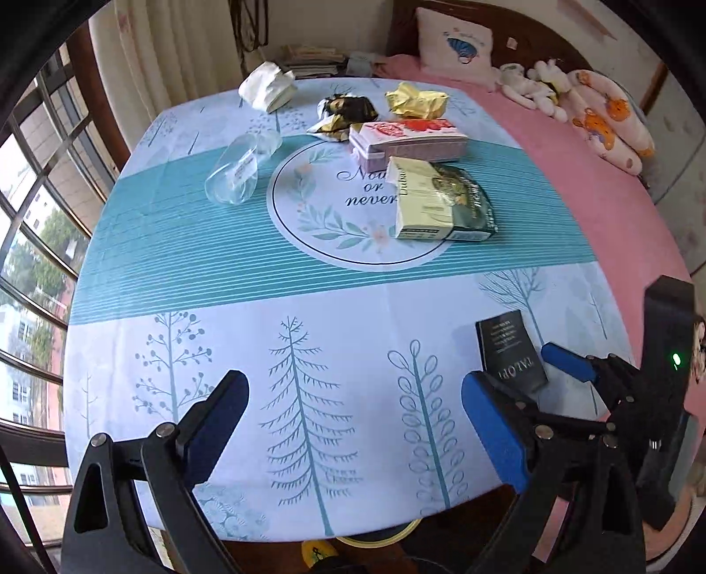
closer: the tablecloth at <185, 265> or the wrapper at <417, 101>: The tablecloth
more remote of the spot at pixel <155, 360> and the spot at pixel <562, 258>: The spot at pixel <562, 258>
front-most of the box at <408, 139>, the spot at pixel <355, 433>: The spot at pixel <355, 433>
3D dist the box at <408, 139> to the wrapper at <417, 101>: 76 mm
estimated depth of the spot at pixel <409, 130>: 253 mm
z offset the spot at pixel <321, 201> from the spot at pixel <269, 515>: 114 mm
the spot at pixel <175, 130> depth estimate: 311 mm
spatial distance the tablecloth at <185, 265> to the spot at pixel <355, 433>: 199 mm
